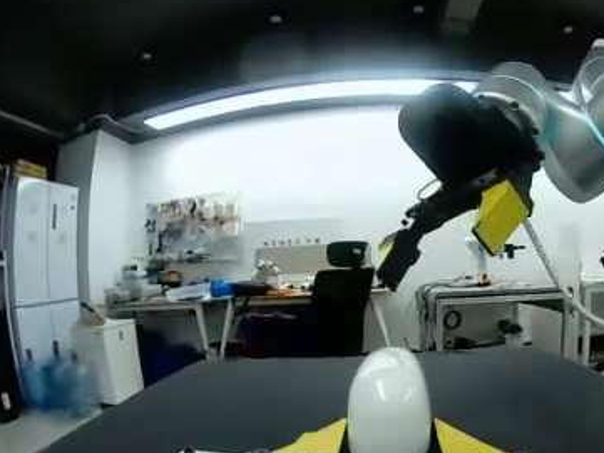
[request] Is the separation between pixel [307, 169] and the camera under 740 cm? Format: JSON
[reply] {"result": true}
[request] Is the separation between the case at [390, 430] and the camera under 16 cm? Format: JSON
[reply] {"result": true}
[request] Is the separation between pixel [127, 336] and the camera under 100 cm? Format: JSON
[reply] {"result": false}
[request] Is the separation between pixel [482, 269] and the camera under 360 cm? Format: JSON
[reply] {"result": true}
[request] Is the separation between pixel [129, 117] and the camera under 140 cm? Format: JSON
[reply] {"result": false}
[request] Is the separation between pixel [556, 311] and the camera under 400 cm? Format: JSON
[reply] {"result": true}
